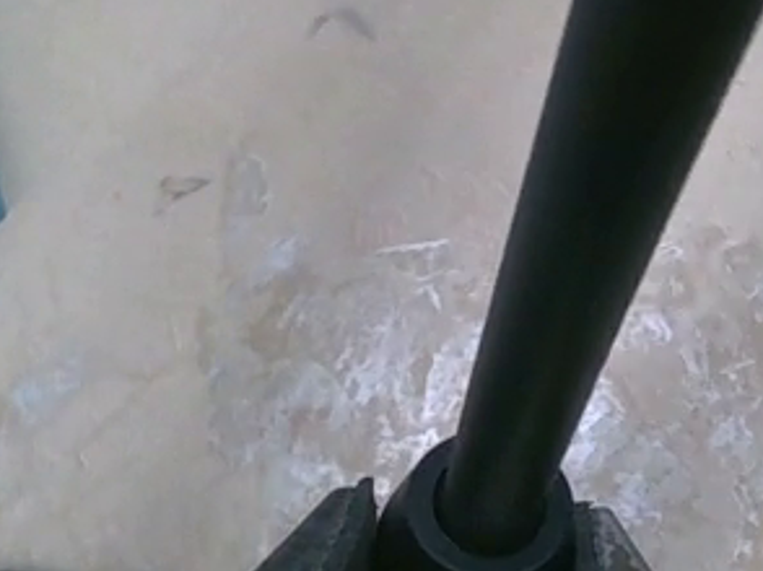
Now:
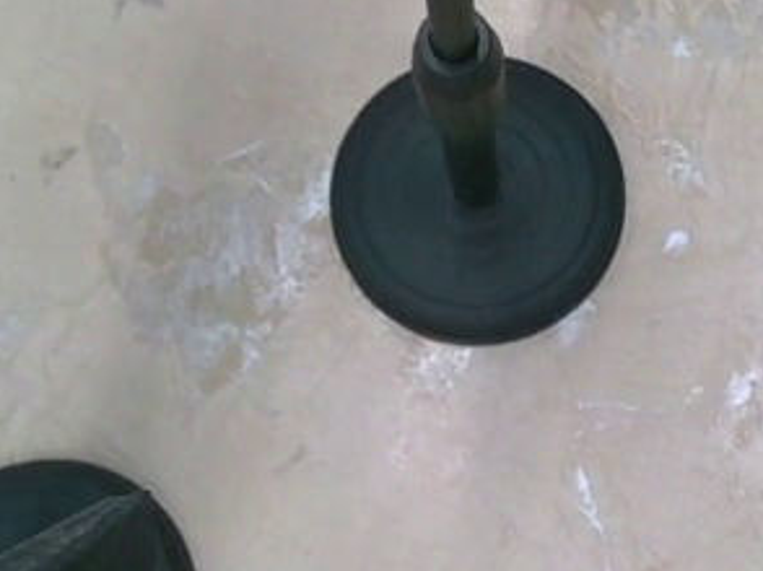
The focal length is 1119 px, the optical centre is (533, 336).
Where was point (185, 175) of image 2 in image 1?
[336, 254]
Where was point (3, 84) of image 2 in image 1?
[145, 76]
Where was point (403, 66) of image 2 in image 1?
hidden
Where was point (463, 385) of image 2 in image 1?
out of view
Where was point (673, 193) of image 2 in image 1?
out of view
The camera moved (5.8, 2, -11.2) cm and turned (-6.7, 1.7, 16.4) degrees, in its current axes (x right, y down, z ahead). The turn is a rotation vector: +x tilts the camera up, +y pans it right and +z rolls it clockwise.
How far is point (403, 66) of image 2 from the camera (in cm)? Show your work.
Same point in image 1: hidden, so can't triangulate
Depth by eye ~ 43.2 cm
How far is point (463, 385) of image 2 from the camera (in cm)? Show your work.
Same point in image 1: out of view, so can't triangulate
Depth by eye ~ 41.3 cm
